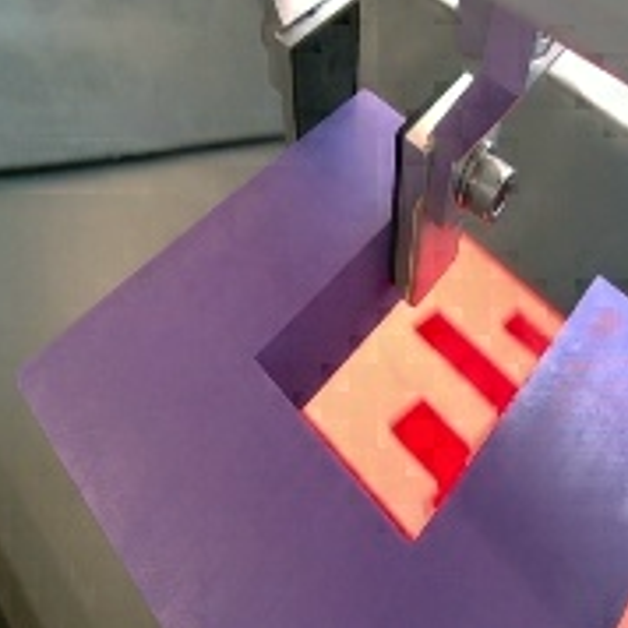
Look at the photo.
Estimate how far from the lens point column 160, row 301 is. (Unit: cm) 11.9 cm.
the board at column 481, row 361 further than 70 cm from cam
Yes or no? No.
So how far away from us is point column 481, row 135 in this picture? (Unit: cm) 11.6 cm.
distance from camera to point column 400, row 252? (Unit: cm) 13.0 cm.
